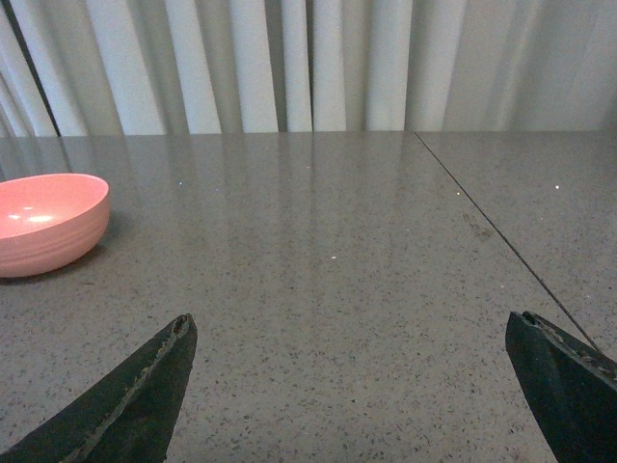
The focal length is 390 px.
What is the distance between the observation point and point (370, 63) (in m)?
0.689

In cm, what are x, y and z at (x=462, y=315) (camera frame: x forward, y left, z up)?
(28.6, -11.5, -6.0)

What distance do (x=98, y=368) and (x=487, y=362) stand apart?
252 mm

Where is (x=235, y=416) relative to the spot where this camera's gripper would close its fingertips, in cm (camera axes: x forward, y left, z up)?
(11.7, 5.0, -8.0)

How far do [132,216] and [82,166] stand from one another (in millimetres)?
224

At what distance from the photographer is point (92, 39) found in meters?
0.661

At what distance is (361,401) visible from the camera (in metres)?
0.224

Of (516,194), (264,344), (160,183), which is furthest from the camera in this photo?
(160,183)

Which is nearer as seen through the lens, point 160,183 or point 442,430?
point 442,430

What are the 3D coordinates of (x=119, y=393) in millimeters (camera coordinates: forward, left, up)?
(69, 35, -29)

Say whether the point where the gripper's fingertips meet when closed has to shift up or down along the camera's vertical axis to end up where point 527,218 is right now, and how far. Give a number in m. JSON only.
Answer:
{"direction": "up", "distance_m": 0.042}

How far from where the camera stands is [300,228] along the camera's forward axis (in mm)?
407

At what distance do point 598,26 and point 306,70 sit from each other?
0.500 metres

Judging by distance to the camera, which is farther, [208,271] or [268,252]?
[268,252]

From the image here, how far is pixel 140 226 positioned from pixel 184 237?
6.0 cm

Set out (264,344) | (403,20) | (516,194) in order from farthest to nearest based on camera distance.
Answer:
(403,20) > (516,194) > (264,344)

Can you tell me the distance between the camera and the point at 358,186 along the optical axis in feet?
1.642

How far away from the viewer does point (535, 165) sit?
565mm

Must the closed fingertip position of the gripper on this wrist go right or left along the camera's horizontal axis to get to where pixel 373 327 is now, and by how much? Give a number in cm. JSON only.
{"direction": "right", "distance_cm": 3.9}

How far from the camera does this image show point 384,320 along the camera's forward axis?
283 mm

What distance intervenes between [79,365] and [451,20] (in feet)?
2.329

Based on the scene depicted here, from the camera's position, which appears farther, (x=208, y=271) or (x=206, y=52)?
(x=206, y=52)

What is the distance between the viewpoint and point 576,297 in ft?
0.998

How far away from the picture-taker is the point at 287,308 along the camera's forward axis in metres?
0.297

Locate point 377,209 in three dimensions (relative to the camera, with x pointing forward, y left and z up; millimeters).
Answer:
(441, -78, 30)

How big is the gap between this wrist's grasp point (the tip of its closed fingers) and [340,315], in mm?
192

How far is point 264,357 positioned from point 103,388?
0.626 feet
